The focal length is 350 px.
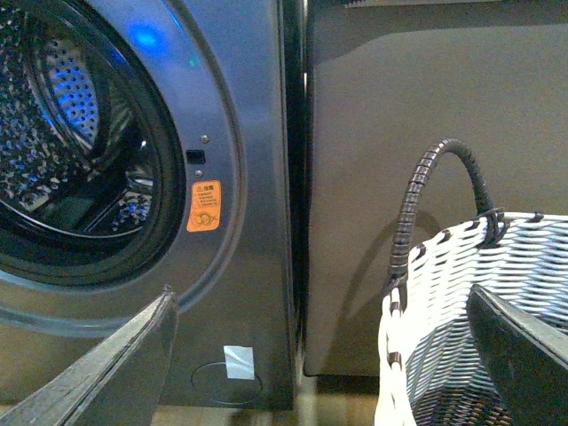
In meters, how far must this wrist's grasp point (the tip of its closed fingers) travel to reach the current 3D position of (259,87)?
0.250

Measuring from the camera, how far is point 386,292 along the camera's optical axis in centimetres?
22.8

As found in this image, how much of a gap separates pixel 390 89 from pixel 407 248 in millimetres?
168

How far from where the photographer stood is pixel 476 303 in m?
0.096

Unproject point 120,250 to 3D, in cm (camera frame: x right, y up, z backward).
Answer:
(-20.8, -4.2, -44.6)

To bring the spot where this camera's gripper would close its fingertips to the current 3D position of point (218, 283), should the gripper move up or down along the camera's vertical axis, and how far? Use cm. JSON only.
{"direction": "down", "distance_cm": 5.9}

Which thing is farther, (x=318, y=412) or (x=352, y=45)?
(x=318, y=412)

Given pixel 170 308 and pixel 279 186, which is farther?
pixel 279 186

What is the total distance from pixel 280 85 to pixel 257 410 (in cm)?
51.9

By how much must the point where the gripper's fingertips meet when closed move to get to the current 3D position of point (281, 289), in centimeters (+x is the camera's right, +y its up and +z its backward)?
(-1.1, -6.6, -33.0)

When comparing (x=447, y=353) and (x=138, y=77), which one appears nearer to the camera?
(x=138, y=77)

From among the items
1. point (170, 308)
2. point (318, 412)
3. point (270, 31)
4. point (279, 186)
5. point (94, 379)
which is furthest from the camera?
point (318, 412)

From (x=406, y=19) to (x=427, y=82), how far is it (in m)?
0.056

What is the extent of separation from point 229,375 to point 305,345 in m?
0.124

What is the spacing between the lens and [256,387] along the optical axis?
54.8 centimetres

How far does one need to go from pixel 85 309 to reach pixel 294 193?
1.072 ft

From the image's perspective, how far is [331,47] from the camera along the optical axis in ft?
1.028

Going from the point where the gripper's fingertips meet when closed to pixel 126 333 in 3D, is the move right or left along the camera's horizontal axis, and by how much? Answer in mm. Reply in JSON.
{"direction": "left", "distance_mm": 44}

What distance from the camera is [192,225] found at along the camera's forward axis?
0.397 meters

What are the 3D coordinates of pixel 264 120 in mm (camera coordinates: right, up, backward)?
(-19, 89, -325)

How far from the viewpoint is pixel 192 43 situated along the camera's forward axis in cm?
29.5

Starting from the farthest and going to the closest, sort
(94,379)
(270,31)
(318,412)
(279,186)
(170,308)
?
(318,412), (279,186), (270,31), (170,308), (94,379)

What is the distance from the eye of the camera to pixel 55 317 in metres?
0.485

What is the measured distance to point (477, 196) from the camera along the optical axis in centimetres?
30.3

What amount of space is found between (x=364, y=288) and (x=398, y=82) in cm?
24.9

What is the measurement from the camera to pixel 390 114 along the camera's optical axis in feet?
1.100

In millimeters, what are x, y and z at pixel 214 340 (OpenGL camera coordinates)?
(-97, -171, -489)
